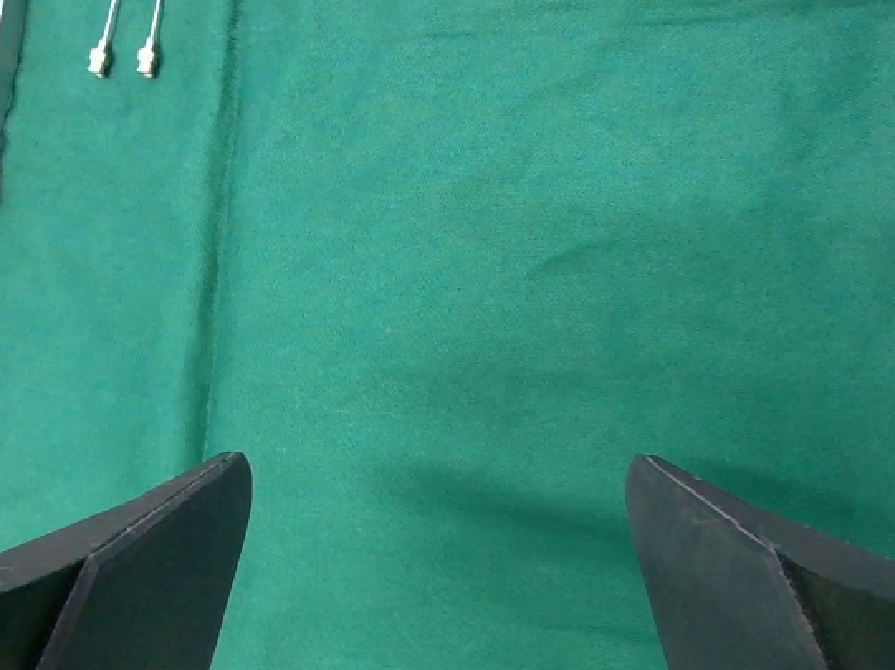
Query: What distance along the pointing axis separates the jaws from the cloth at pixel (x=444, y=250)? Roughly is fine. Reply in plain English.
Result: Depth-wise, along the approach, the cloth at pixel (x=444, y=250) lies in front of the fingers by 8 cm.
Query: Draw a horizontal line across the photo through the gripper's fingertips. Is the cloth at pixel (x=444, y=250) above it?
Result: Yes.
